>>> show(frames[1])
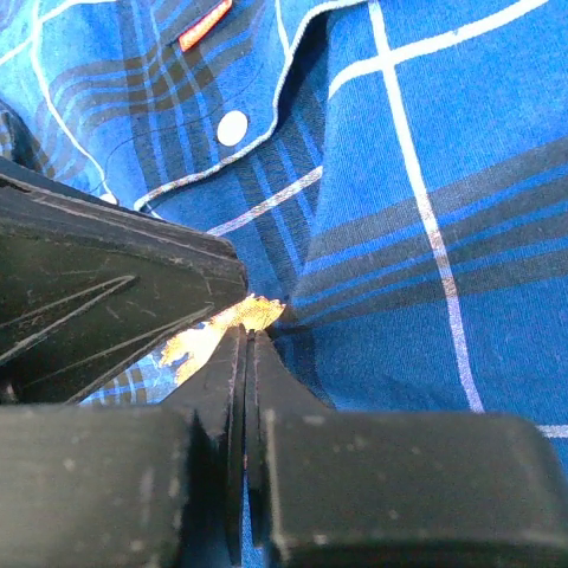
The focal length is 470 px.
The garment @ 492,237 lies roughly 3 inches from the fingertips.
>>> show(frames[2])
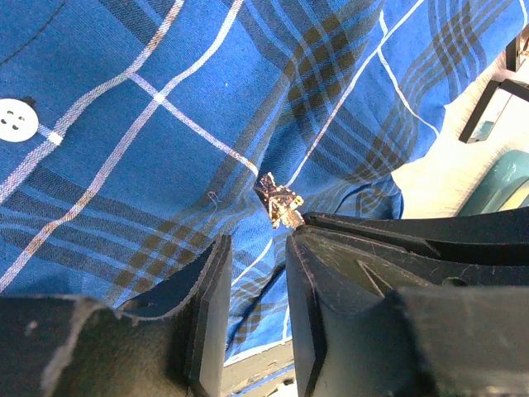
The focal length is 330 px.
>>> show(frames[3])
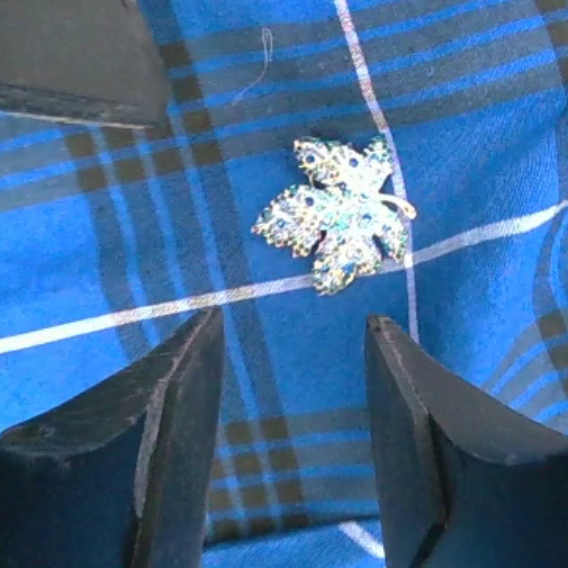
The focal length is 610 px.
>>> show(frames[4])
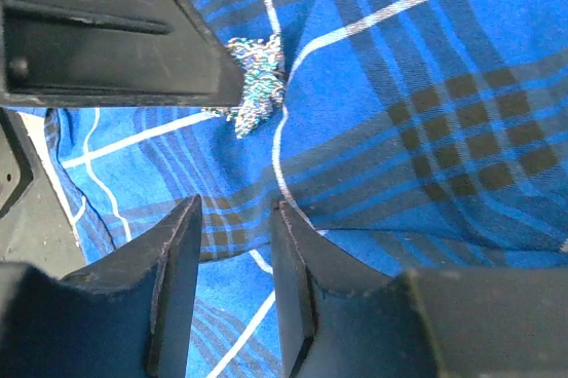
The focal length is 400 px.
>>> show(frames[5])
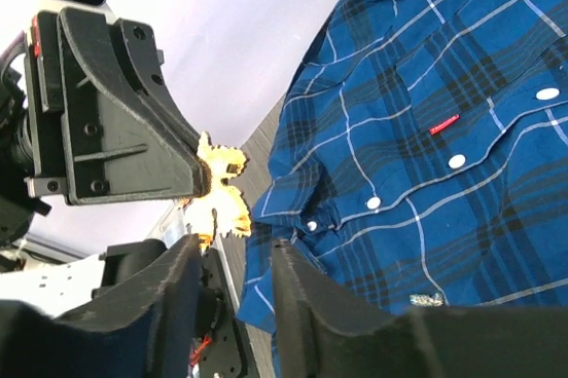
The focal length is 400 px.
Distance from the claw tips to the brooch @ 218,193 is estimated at 1 inch.
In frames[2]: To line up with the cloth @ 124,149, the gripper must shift left.
